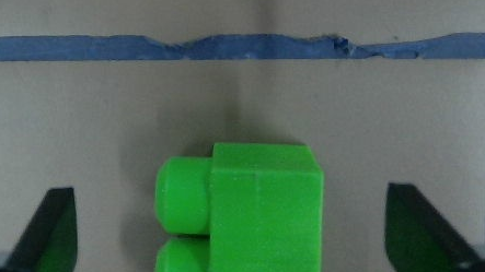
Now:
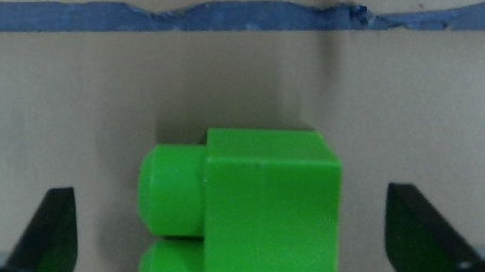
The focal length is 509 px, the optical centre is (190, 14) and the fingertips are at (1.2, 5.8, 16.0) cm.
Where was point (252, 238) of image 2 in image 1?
[249, 237]
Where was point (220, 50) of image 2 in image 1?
[224, 76]
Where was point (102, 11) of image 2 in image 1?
[124, 43]
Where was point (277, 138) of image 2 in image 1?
[272, 151]
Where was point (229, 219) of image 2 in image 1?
[230, 220]
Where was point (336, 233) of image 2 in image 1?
[321, 234]
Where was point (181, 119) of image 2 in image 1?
[191, 135]
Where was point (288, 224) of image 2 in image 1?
[280, 225]
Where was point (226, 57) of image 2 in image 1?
[228, 82]
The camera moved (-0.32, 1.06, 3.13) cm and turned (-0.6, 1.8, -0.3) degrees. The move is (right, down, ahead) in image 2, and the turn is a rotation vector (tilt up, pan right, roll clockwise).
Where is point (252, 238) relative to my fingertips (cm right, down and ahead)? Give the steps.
Same point in image 1: (249, 237)
Lens distortion: small
Corrected for the turn = (249, 237) rotated by (0.6, -1.8, 0.3) degrees = (231, 230)
Shift in x = 231 - 252 = -21 px
Pixels from centre = 231 - 190 = 41 px
Depth = (focal length × move right - pixels from centre × move ahead) / shift = (509 × (-0.32) - 41 × 3.13) / (-21) = (-162.88 - 128.33) / (-21) = -291.21 / (-21) = 13.9 cm
Right of the camera = (x - centre x) × depth / focal length = (252 - 190) × 13.9 / 509 = 1.7 cm
Down from the camera = (y - centre y) × depth / focal length = (238 - 14) × 13.9 / 509 = 6.1 cm
From the fingertips = (right, down, depth) - fingertips = (1.7, 6.1, 13.9) - (1.2, 5.8, 16.0) = (0.5, 0.3, -2.1) cm
Would closing now pinch that exact spot? yes
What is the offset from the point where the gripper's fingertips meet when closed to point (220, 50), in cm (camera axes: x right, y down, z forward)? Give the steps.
Same point in image 1: (224, 76)
Lens distortion: small
Corrected for the turn = (224, 76) rotated by (0.6, -1.8, 0.3) degrees = (208, 71)
Shift in y = 71 - 50 = 21 px
Pixels from centre = 71 - 14 = 57 px
Depth = (focal length × move down - pixels from centre × move ahead) / shift = (509 × 1.06 - 57 × 3.13) / 21 = (539.54 - 178.41) / 21 = 361.13 / 21 = 17.2 cm
Right of the camera = (x - centre x) × depth / focal length = (220 - 190) × 17.2 / 509 = 1.0 cm
Down from the camera = (y - centre y) × depth / focal length = (50 - 14) × 17.2 / 509 = 1.2 cm
From the fingertips = (right, down, depth) - fingertips = (1.0, 1.2, 17.2) - (1.2, 5.8, 16.0) = (-0.2, -4.6, 1.2) cm
Would closing now pinch that exact spot? no
